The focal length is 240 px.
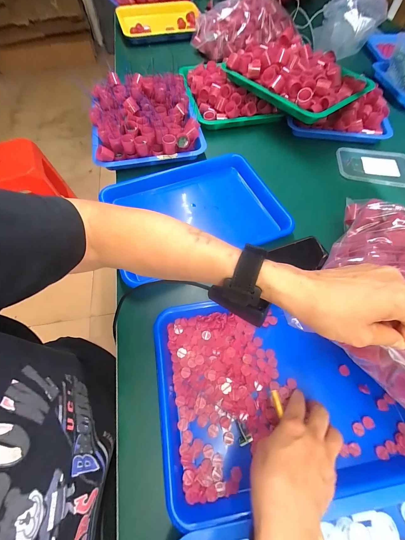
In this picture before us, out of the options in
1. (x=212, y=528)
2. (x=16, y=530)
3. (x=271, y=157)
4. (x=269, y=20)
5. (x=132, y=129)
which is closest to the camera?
(x=16, y=530)

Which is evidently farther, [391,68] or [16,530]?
[391,68]

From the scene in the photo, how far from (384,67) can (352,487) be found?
1.109 metres

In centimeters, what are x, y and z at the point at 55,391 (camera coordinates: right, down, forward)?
(-13.1, 10.9, 21.2)

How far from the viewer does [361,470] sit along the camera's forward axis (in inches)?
11.40

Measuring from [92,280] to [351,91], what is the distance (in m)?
1.141

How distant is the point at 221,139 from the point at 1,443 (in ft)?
2.247

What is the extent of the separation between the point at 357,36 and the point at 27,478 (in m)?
1.250

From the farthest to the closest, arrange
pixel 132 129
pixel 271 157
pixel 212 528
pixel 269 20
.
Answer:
pixel 269 20
pixel 271 157
pixel 132 129
pixel 212 528

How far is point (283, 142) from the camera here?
0.622 meters

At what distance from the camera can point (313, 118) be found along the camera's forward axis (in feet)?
1.740

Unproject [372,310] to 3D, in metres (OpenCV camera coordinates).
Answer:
(0.131, 0.031, 0.184)

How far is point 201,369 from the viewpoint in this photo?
33.9cm

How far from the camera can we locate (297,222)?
0.629m

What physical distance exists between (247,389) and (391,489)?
177 mm

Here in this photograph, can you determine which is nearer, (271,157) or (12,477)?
(12,477)

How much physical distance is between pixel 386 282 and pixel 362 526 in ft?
0.924

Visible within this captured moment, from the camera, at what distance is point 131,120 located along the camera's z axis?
21.10 inches

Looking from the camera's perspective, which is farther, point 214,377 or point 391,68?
point 391,68

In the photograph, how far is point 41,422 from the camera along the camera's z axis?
18.3cm

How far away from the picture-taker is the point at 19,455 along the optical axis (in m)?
0.164

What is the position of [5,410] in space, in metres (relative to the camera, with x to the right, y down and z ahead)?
(-0.137, 0.097, 0.164)

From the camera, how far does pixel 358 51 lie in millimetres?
874
